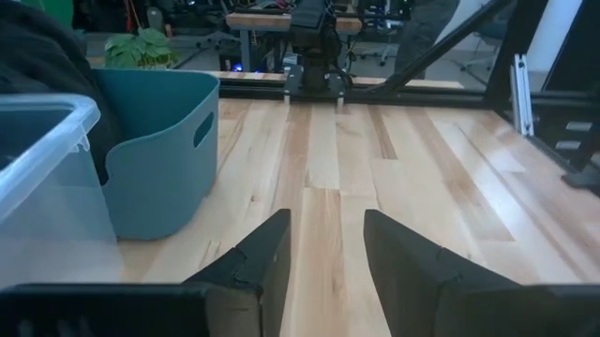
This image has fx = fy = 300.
Operator: Lining up with the dark cloth near <44, 65> — what's the left/right and up/down move for the gripper?
(a) 10.2 inches left and 2.1 inches down
(b) 10.2 inches left and 2.1 inches up
(c) 10.2 inches right and 2.1 inches down
(d) 10.2 inches right and 2.1 inches up
Robot: (b)
Operator: Give me the side offset to the teal bin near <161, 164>, measured from the fingertips.
(a) 5.0 inches left
(b) 5.0 inches right
Robot: (a)
Operator: Along the approach direction, how far must the gripper still advance to reach the teal bin?
(a) 3.1 inches
(b) 5.6 inches
Robot: (b)
Operator: Estimate the camera's range to the dark cloth near <44, 65>.
(a) 22.4 inches
(b) 11.4 inches
Robot: (b)
